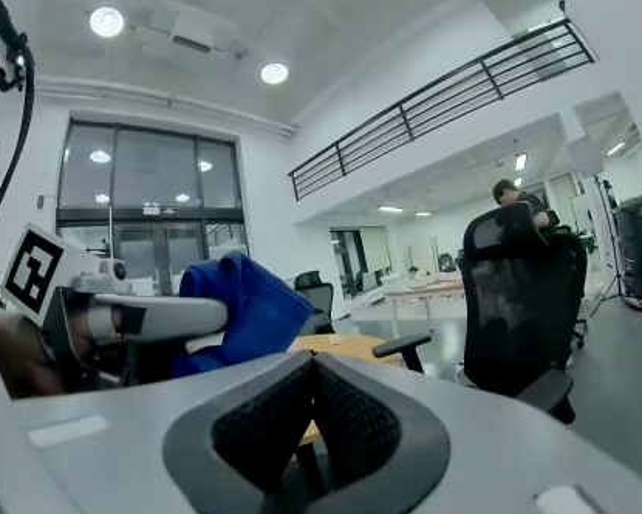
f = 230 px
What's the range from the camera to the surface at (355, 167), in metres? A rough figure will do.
4.3 m
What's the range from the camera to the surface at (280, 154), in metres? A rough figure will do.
5.5 m
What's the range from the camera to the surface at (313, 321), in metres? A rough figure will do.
2.1 m
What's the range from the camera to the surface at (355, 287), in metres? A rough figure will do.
7.0 m
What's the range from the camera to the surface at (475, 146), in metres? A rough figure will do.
2.8 m
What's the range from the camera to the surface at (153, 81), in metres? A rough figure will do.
3.1 m
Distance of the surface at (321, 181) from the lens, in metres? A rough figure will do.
4.9 m
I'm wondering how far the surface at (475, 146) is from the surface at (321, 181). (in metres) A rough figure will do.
3.1 m
